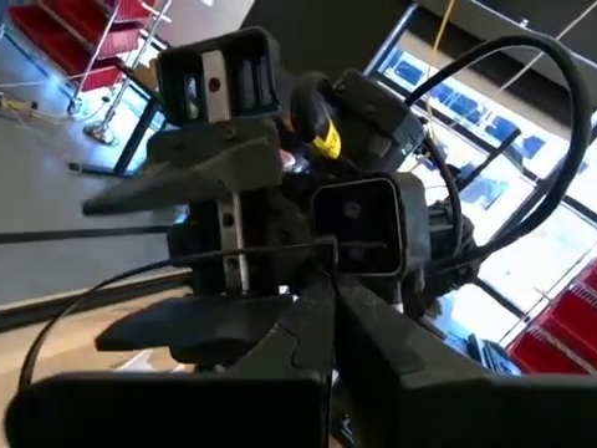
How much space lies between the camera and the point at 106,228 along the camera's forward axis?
2507mm

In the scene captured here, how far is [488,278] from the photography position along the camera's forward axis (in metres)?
2.874

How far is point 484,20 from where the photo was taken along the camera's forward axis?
2.834m

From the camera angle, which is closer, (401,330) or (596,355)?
(401,330)

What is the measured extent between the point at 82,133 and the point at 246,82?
12.134 ft

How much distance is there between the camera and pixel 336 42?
3.208m

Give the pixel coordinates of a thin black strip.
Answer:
(220, 255)

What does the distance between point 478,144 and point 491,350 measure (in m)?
2.060

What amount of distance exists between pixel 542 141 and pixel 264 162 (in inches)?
124.99

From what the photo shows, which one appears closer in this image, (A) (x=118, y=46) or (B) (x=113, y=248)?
(B) (x=113, y=248)

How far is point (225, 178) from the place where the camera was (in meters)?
0.182

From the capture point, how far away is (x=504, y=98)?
2876mm

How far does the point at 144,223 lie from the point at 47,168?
721 millimetres

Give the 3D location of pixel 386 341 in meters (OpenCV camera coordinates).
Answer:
(0.015, 0.020, 0.069)

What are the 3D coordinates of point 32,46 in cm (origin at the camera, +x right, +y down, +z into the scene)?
(-236.2, -157.5, 348.0)

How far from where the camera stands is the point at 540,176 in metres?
2.806

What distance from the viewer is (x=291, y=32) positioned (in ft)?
10.810

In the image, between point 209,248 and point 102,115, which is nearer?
point 209,248
